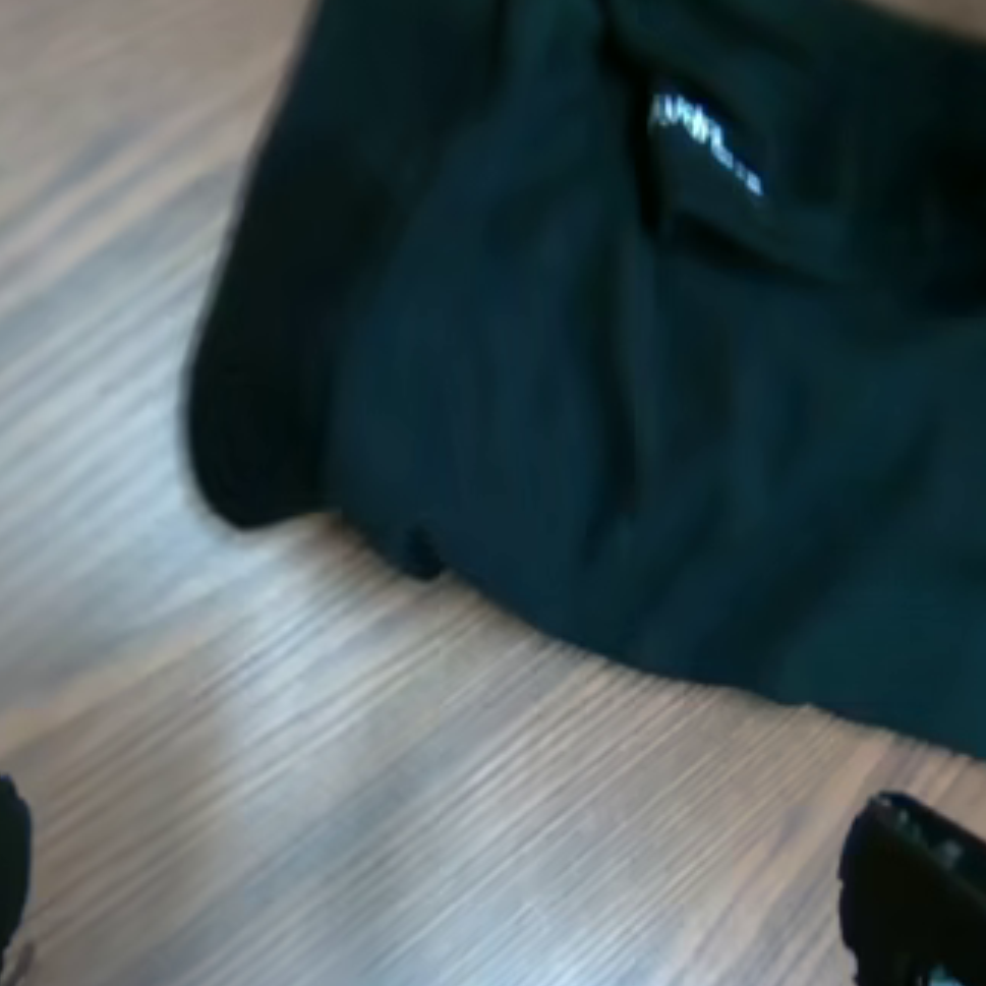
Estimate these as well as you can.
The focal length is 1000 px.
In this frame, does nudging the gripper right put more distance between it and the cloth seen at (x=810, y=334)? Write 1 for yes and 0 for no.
0
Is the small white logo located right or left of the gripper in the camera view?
right
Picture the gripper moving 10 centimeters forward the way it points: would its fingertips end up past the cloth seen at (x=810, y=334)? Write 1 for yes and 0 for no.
0
